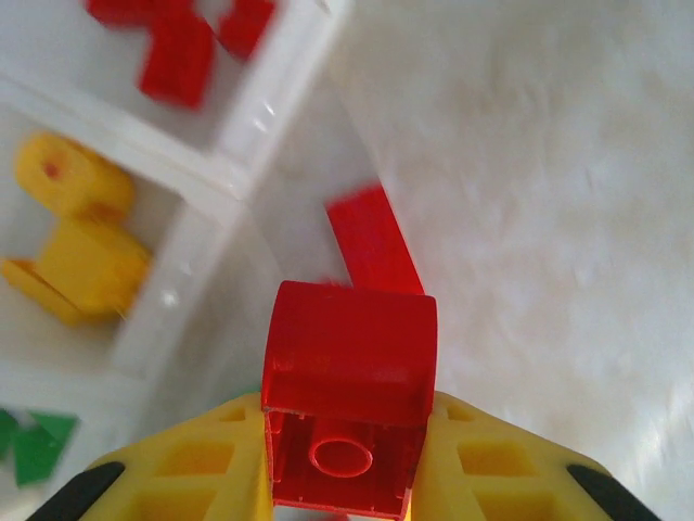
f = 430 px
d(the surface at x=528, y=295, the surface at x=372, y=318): 15.6 centimeters
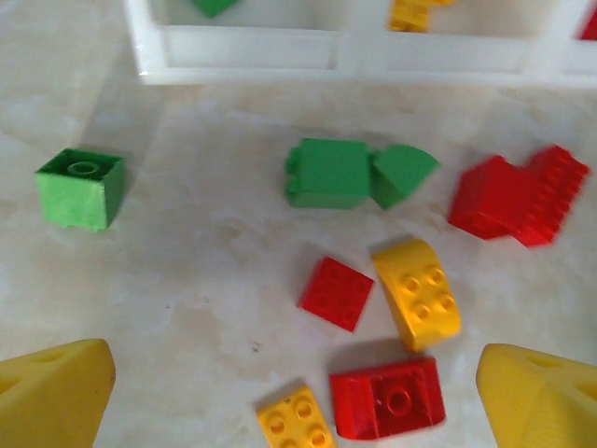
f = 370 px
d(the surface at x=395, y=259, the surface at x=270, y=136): 10.7 centimeters
